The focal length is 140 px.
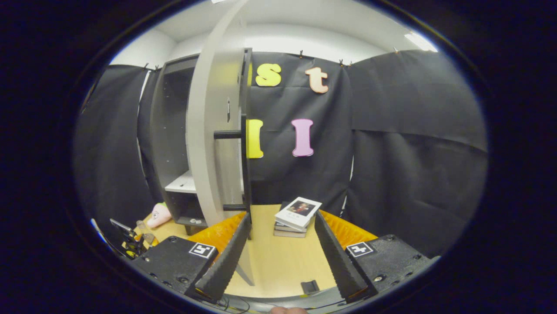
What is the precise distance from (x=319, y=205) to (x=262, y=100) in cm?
78.5

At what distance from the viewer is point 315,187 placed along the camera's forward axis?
98.4 cm

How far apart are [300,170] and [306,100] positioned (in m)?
0.537

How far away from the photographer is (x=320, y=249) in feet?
1.564

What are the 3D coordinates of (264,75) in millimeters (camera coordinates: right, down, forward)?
(-102, -639, 765)

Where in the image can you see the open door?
(204, 130)

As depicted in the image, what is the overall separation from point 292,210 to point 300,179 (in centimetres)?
35.0

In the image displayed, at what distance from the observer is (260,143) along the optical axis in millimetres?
880

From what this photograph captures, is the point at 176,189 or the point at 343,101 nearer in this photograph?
the point at 176,189

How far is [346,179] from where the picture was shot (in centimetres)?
98.2

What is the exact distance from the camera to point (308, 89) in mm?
805

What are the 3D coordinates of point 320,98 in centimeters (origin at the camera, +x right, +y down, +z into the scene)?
(27.0, -46.9, 82.3)

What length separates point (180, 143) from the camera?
51.0 cm

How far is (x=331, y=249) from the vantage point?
3.16 inches

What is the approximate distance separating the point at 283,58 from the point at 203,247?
1101 mm

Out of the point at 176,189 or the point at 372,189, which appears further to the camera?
the point at 372,189

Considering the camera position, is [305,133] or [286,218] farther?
[305,133]

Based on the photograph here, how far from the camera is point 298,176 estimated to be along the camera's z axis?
3.130ft
